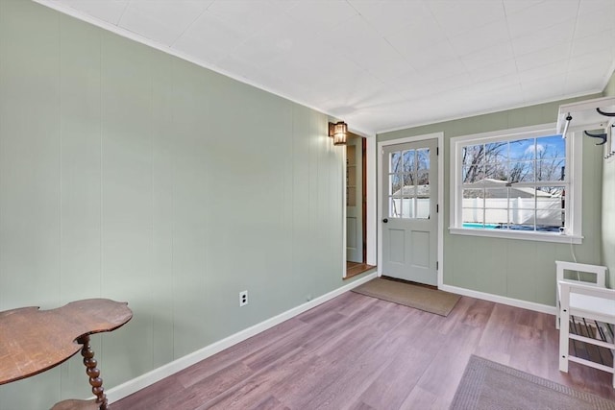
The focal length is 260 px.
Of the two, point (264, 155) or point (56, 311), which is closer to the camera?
point (56, 311)

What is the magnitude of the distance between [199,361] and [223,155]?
5.39 feet

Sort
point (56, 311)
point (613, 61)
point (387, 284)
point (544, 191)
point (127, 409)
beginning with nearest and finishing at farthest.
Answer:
point (56, 311) → point (127, 409) → point (613, 61) → point (544, 191) → point (387, 284)

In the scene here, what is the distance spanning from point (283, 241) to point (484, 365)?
1.95 meters

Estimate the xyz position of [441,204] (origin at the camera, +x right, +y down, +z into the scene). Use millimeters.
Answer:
(1814, -13, 3586)

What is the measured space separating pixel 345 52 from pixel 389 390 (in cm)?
239

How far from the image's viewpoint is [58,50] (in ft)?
4.87

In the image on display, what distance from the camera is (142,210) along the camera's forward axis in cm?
178

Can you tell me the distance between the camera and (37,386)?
1.42 meters

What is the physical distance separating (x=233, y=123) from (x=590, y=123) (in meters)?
2.79

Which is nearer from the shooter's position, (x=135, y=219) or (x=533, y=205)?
(x=135, y=219)

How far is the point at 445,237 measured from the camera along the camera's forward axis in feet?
11.7

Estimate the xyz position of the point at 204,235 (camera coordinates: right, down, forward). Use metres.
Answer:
(-0.82, 0.24, 2.10)

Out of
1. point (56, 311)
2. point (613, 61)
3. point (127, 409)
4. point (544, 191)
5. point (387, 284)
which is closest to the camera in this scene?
point (56, 311)

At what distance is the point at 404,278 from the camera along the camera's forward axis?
13.1ft

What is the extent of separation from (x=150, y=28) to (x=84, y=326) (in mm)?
1735

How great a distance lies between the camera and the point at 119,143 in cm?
168

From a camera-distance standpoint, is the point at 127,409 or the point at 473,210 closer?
the point at 127,409

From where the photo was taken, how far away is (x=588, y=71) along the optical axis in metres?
2.21

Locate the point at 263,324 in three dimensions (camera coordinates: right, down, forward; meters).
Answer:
(-0.42, 1.14, 2.53)

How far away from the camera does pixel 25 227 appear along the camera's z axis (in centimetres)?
140

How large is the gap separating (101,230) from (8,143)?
0.60m

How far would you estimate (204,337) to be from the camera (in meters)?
2.10
